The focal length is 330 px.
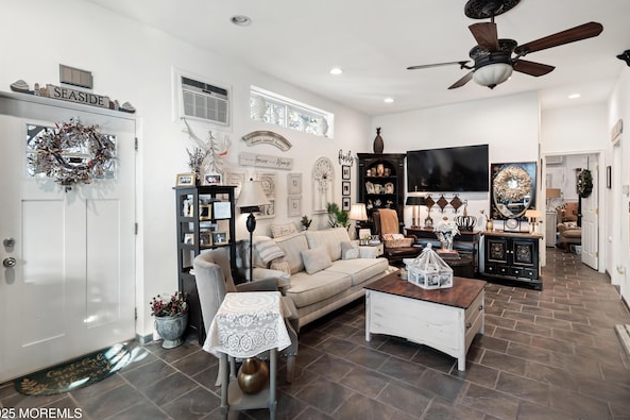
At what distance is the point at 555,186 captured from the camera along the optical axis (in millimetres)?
9046

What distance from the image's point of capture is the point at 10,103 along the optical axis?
8.01 ft

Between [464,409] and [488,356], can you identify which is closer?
[464,409]

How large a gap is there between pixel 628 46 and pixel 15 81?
19.0 feet

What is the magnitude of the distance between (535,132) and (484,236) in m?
1.83

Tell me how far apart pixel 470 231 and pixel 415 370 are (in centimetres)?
339

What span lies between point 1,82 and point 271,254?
2.61 meters

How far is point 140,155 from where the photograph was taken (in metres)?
3.11

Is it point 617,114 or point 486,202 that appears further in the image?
point 486,202

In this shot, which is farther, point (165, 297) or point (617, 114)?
point (617, 114)

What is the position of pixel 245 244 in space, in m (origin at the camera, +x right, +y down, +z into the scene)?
(-0.77, 0.38, 3.63)

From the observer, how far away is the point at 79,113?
2770 mm

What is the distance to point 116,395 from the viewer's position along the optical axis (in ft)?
7.67

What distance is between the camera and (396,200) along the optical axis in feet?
20.5

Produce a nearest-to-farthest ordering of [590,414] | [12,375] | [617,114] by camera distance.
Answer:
[590,414] → [12,375] → [617,114]

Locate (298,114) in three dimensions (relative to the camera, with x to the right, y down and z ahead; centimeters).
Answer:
(-27, -151, 512)

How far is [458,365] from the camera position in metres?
2.66

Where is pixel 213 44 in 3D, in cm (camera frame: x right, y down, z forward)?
(-110, -178, 349)

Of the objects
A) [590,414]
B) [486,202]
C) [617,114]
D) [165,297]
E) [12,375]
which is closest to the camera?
[590,414]

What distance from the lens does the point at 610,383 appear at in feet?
7.98

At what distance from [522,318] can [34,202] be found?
4875mm

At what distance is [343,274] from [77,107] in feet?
10.1

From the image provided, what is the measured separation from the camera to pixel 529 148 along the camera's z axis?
5.19m
